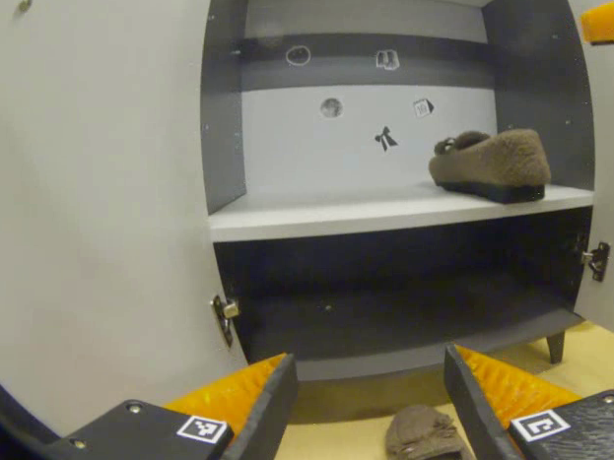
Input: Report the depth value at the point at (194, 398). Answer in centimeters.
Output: 11.0 cm
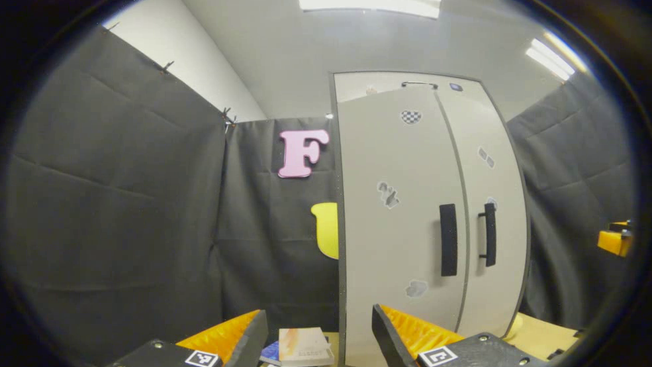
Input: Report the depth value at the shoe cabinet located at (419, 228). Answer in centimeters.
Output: 44.9 cm
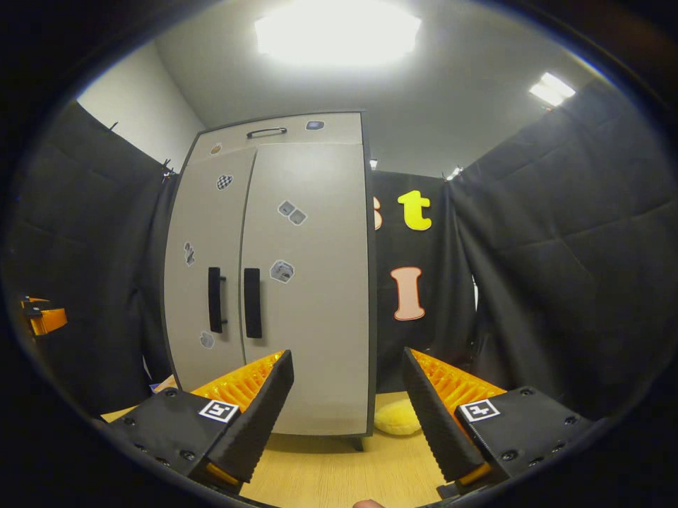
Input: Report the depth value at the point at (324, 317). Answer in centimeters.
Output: 44.7 cm
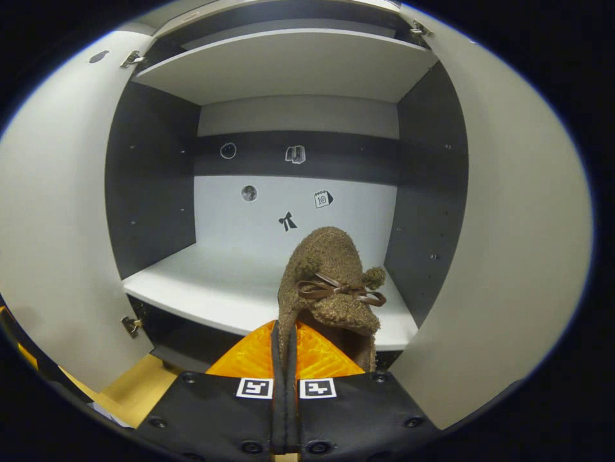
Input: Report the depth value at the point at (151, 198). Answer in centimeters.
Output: 31.1 cm
